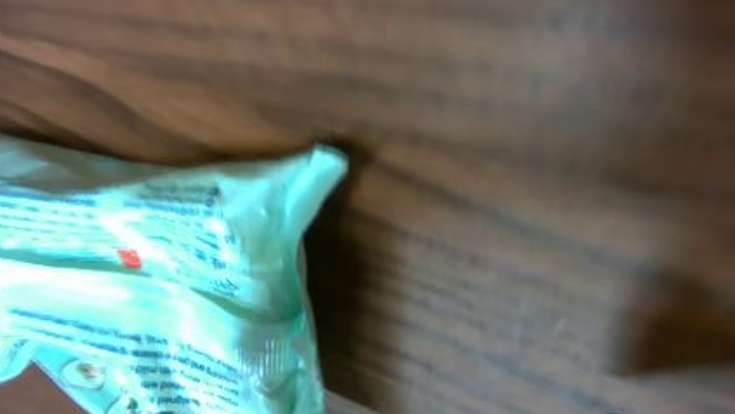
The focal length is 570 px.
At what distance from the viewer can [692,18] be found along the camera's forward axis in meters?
0.081

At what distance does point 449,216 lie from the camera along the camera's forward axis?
0.109 meters

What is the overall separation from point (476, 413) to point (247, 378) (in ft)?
0.168

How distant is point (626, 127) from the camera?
0.089m

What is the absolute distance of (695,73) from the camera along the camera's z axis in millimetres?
83

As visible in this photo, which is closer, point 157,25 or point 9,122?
point 157,25

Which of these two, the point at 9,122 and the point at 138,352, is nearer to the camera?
the point at 138,352

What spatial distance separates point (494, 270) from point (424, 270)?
15 millimetres

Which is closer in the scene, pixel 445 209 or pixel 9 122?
pixel 445 209

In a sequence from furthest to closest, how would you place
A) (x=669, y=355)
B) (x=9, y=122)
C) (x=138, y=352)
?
(x=9, y=122) > (x=138, y=352) > (x=669, y=355)

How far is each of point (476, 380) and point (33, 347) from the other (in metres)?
0.105

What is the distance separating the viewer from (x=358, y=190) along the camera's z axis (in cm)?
11.6

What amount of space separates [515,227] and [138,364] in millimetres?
85

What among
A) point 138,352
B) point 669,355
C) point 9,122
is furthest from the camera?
point 9,122

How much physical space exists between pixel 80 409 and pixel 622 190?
19.7 centimetres

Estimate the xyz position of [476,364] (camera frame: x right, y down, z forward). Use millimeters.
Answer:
(24, 34, 118)

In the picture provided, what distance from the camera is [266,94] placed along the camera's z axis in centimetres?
11.8

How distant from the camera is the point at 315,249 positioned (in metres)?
0.126

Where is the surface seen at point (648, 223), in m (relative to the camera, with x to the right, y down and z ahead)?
(0.047, 0.003, 0.093)

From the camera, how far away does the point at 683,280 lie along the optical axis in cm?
9.3

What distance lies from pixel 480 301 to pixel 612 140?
4.1 centimetres

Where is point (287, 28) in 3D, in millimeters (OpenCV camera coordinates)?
(-15, -34, 110)

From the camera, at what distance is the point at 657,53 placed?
84 mm
